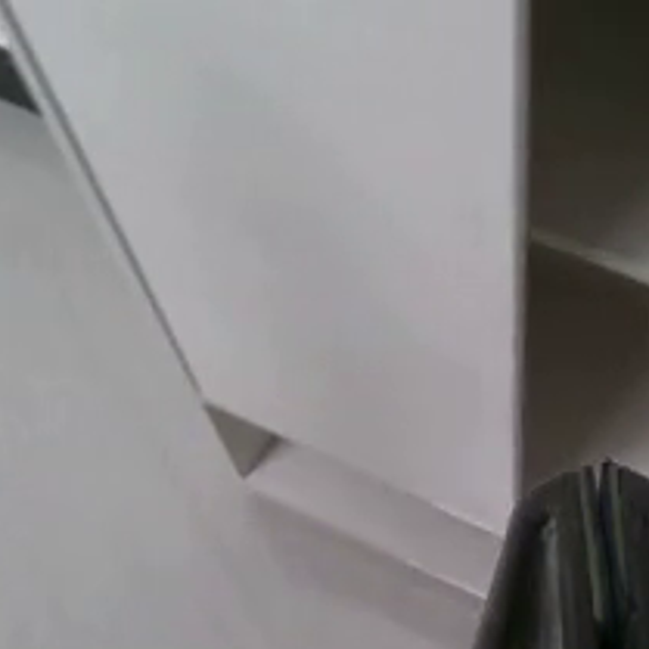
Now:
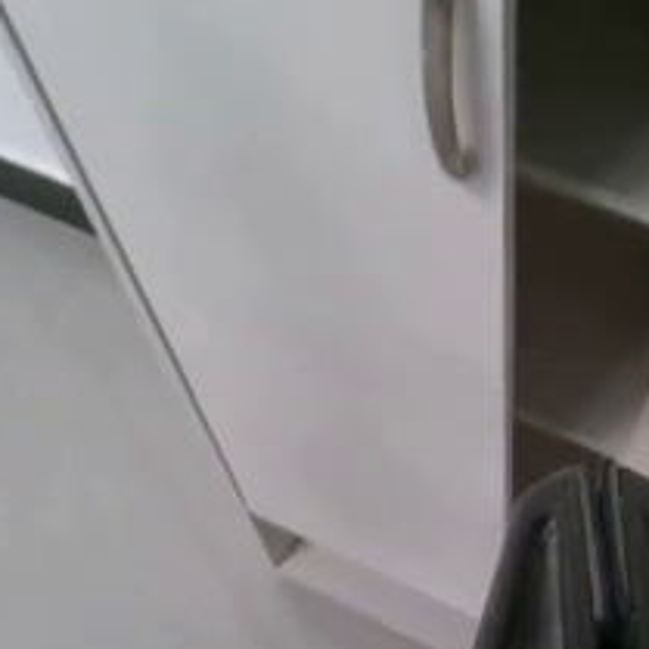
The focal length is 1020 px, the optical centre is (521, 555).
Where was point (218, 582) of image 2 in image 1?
[171, 496]
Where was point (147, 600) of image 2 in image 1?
[87, 518]
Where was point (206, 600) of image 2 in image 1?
[156, 517]
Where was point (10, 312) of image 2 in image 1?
out of view
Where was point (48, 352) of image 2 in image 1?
out of view
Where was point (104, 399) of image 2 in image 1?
[43, 293]
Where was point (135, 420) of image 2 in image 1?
[78, 316]
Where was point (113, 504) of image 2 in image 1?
[50, 410]
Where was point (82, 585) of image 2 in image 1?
[11, 501]
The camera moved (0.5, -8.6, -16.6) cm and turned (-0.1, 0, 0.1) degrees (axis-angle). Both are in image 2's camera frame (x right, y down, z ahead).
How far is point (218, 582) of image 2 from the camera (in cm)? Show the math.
In image 1: (171, 496)
Lens distortion: small
With the camera's turn undone = (171, 496) rotated by (0.1, 0, -0.1) degrees = (171, 495)
Parallax in y = 495 - 582 = -87 px
Pixels from centre = 495 - 555 = -60 px
Depth = (focal length · move down - pixels from centre · move ahead) / parallax = (1020 · (-8.6) - (-60) · (-16.6)) / (-87) = (-8772 - 996) / (-87) = -9768 / (-87) = 112.3 cm
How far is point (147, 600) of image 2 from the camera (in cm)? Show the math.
In image 1: (87, 518)
Lens distortion: small
With the camera's turn undone = (87, 518) rotated by (0.1, 0, -0.1) degrees = (87, 517)
Parallax in y = 517 - 600 = -83 px
Pixels from centre = 517 - 555 = -38 px
Depth = (focal length · move down - pixels from centre · move ahead) / parallax = (1020 · (-8.6) - (-38) · (-16.6)) / (-83) = (-8772 - 630.8) / (-83) = -9402.8 / (-83) = 113.3 cm
